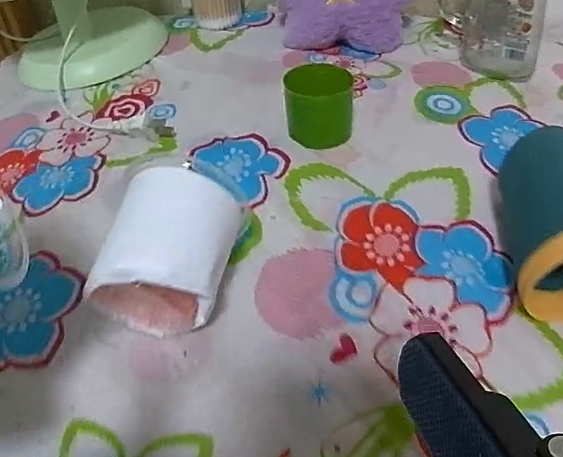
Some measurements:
What depth does the camera see point (394, 430) at? (in centimetres) Answer in a sentence.
Point (394, 430) sits about 23.1 cm away.

Compare point (547, 267) with point (487, 162): which one is closer to the camera? Tell me briefly.
Closer: point (547, 267)

Point (244, 311) is it farther from camera than point (93, 8)?
No.

What's the z-distance of point (356, 100) from the camera? (in centimetres) Tell me briefly.
Approximately 42.7 cm.

